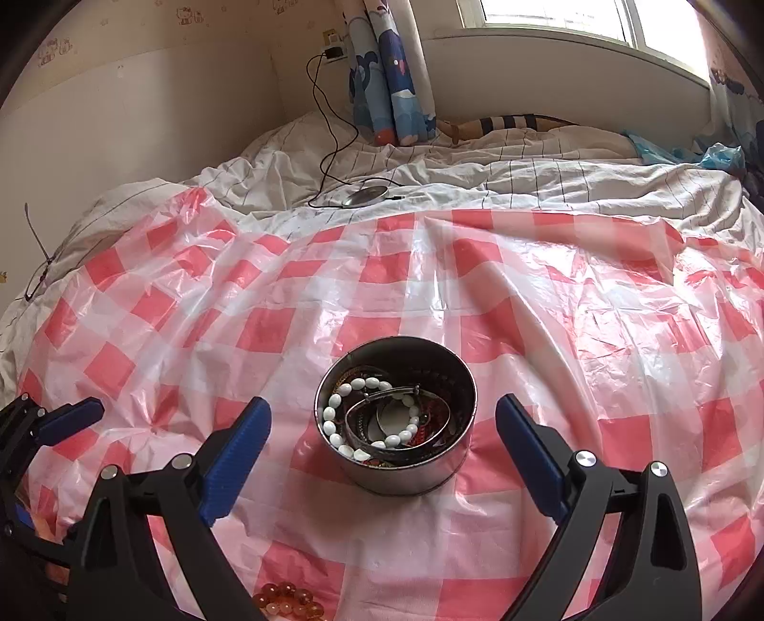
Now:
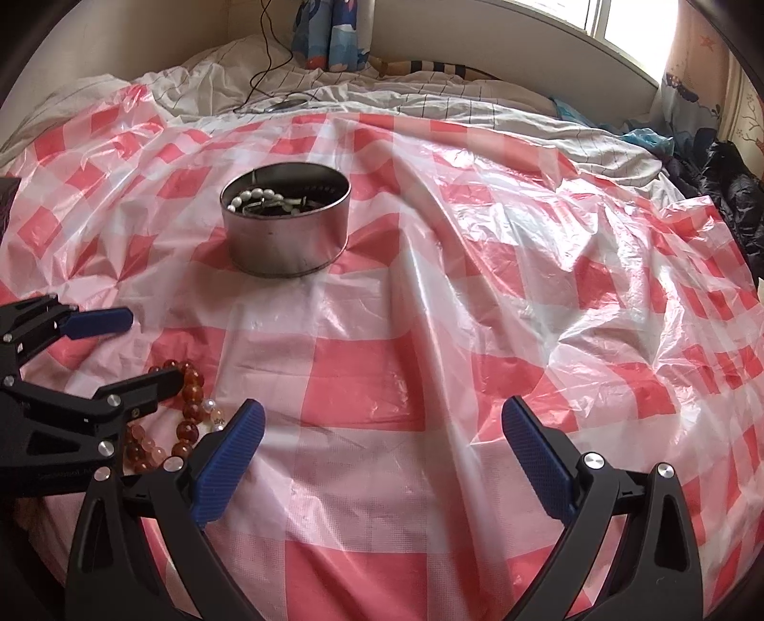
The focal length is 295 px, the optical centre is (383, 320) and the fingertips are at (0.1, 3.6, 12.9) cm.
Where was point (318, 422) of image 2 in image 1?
out of view
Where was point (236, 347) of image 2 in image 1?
[358, 585]
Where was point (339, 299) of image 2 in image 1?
[467, 532]
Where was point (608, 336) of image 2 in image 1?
[720, 497]
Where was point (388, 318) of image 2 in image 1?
[518, 555]
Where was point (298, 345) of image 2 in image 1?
[425, 587]
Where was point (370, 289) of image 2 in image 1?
[501, 518]
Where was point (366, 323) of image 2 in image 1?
[495, 561]
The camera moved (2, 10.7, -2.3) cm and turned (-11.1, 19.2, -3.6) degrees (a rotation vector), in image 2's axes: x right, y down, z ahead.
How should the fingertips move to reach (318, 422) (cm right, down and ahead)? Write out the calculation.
In image 1: out of view, so can't triangulate
Depth ≈ 12.7 cm
Right of the camera ≈ -3.0 cm
Down from the camera ≈ 4.7 cm
From the fingertips = (right, down, depth) - fingertips = (-3.0, 4.7, 12.7) - (0.1, 3.6, 12.9) = (-3.1, 1.1, -0.2) cm
If I closed now, would that point be between the fingertips? maybe
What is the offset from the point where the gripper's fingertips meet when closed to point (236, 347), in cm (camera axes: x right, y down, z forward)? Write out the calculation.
In image 1: (358, 585)
Lens distortion: too large to triangulate
Depth ≈ 15.2 cm
Right of the camera ≈ -8.4 cm
Down from the camera ≈ 1.5 cm
From the fingertips = (right, down, depth) - fingertips = (-8.4, 1.5, 15.2) - (0.1, 3.6, 12.9) = (-8.5, -2.1, 2.3) cm
If I closed now, would that point be between the fingertips? no
